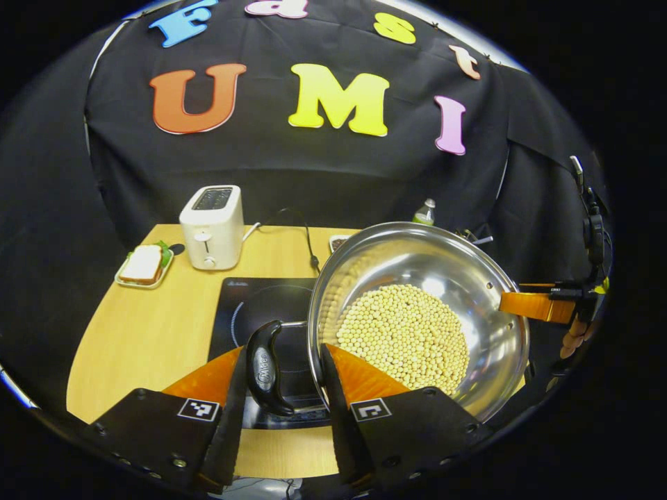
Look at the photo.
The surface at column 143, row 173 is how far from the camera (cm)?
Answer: 47.9 cm
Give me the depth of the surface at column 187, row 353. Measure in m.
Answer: 0.279 m
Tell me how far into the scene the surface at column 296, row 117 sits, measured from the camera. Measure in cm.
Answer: 57.7 cm
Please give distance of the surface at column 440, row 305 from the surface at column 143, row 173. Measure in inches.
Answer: 33.4 in
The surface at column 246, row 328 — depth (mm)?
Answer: 322 mm
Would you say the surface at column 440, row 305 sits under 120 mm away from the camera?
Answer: no
